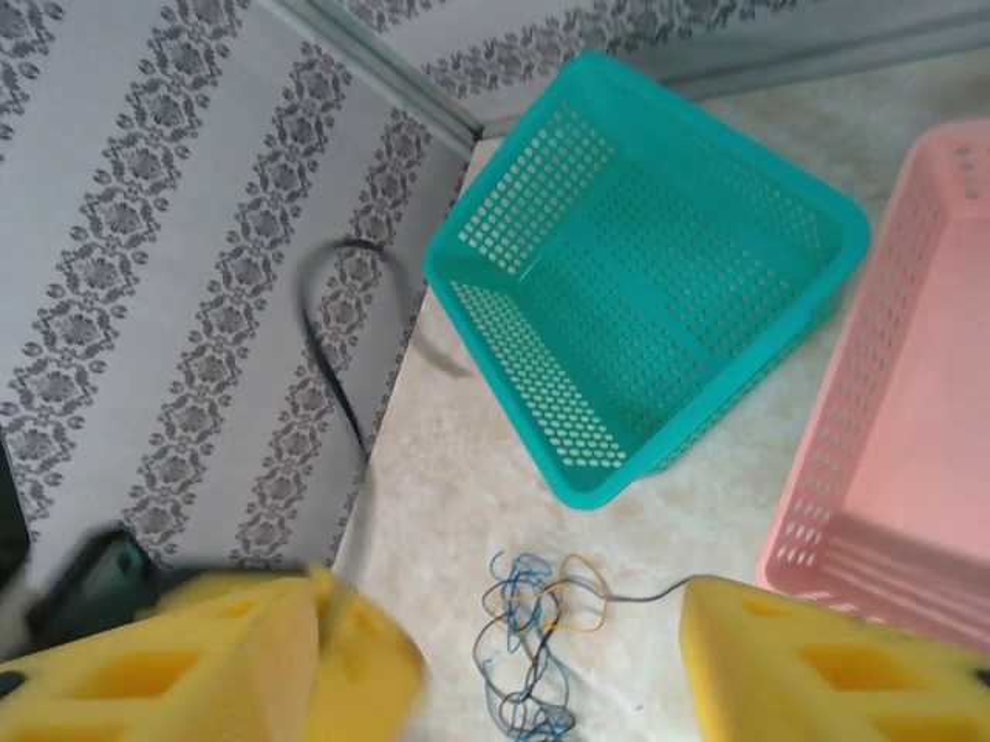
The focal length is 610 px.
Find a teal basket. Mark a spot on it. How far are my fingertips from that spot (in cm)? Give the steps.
Where the fingertips would meet: at (499, 607), depth: about 9.3 cm
Teal basket: at (634, 262), depth: about 57.1 cm
Ahead = object depth - fingertip depth = 57.1 - 9.3 = 47.8 cm
Right of the fingertips: about 13.0 cm
Down from the fingertips: about -14.4 cm
Straight-line distance = sqrt(ahead^2 + right^2 + down^2) = sqrt(47.8^2 + 13.0^2 + (-14.4)^2) = 51.6 cm
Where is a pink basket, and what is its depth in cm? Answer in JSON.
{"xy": [882, 526], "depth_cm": 38.0}
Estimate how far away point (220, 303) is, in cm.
68.6
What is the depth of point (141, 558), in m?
0.183
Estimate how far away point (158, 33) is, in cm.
60.3
